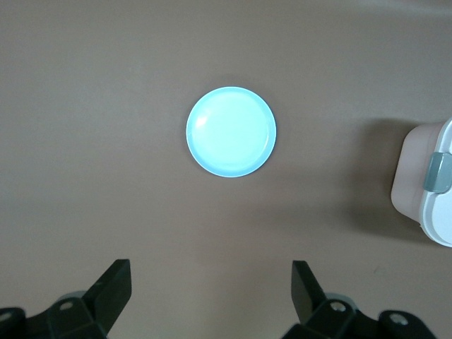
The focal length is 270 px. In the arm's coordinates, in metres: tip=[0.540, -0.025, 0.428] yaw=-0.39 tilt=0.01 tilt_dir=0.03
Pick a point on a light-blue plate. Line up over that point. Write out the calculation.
Light-blue plate: pixel (231, 133)
Going straight down, the gripper lands at: (222, 184)
Offset right in the picture ≈ 0.020 m
Offset up in the picture ≈ 0.109 m
Picture right, in the arm's axes = (cos(yaw), sin(yaw)) = (cos(-0.39), sin(-0.39)) = (0.925, -0.380)
Picture up, in the arm's axes = (-sin(yaw), cos(yaw)) = (0.380, 0.925)
Move = offset right × picture right + offset up × picture up = 0.020 × (0.925, -0.380) + 0.109 × (0.380, 0.925) = (0.060, 0.093) m
Target = tip + move = (0.540, -0.025) + (0.060, 0.093) = (0.600, 0.068) m
Length of the move = √(0.060² + 0.093²) = 0.111 m
Lined up to begin with (within 0.02 m)? 0.111 ≥ 0.02, so no
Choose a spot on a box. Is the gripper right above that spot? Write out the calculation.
Box: pixel (427, 187)
Going straight down, the gripper lands at: (222, 184)
Offset right in the picture ≈ 0.338 m
Offset up in the picture ≈ 0.008 m
Picture right, in the arm's axes = (cos(yaw), sin(yaw)) = (cos(-0.39), sin(-0.39)) = (0.925, -0.380)
Picture up, in the arm's axes = (-sin(yaw), cos(yaw)) = (0.380, 0.925)
Move = offset right × picture right + offset up × picture up = 0.338 × (0.925, -0.380) + 0.008 × (0.380, 0.925) = (0.316, -0.121) m
Target = tip + move = (0.540, -0.025) + (0.316, -0.121) = (0.856, -0.146) m
Length of the move = √(0.316² + (-0.121)²) = 0.338 m
Lined up (within 0.02 m)? 0.338 ≥ 0.02, so no
